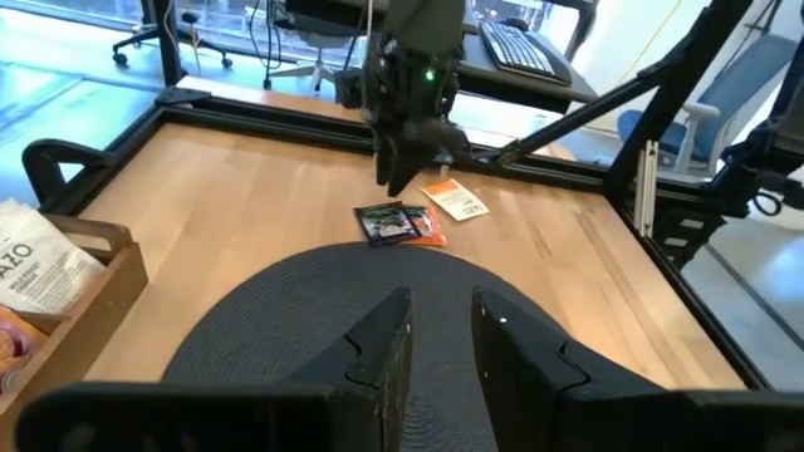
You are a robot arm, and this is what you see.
to line up with the gripper, the orange tea packet seen at (23, 338) should go in the frame to the right.
To avoid the box seen at (79, 332), the gripper should sidestep right.
best vertical move in the frame to get closer to the orange tea packet seen at (23, 338): down
